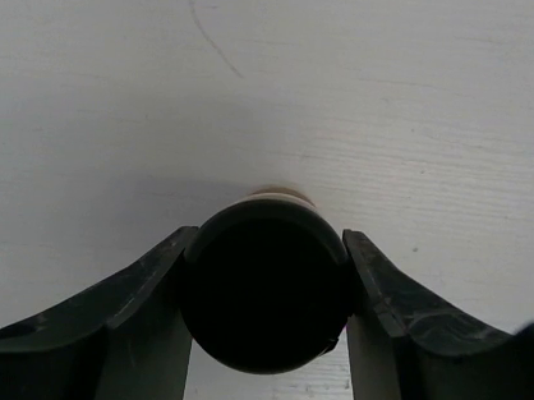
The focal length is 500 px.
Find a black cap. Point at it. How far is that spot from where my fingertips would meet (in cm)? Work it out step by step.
Where the fingertips would meet: pixel (271, 241), depth ≈ 14.9 cm
Black cap: pixel (265, 285), depth ≈ 11.1 cm
Forward = object depth - fingertip depth = 11.1 - 14.9 = -3.8 cm
Right of the fingertips ≈ 0.0 cm
Down from the fingertips ≈ 0.5 cm
Straight-line distance = √(forward² + right² + down²) = √((-3.8)² + 0.0² + 0.5²) = 3.8 cm
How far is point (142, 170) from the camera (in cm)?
21.7
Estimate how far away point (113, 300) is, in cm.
9.0
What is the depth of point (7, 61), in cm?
21.5
